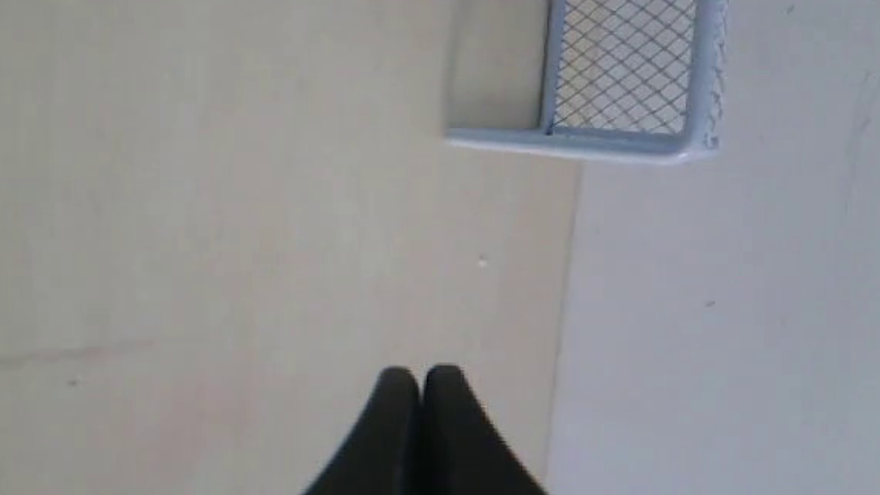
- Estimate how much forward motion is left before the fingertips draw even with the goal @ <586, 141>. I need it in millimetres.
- 206 mm
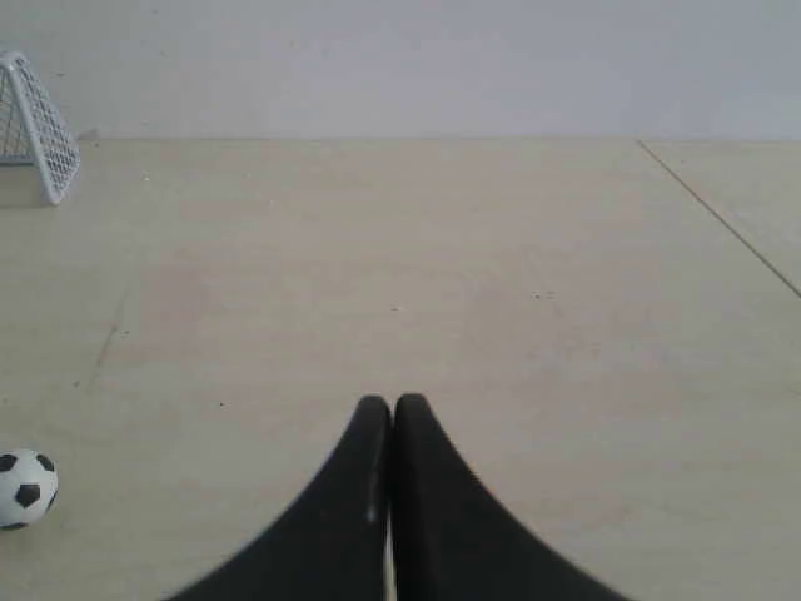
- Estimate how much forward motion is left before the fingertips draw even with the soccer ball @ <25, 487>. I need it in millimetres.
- 129 mm
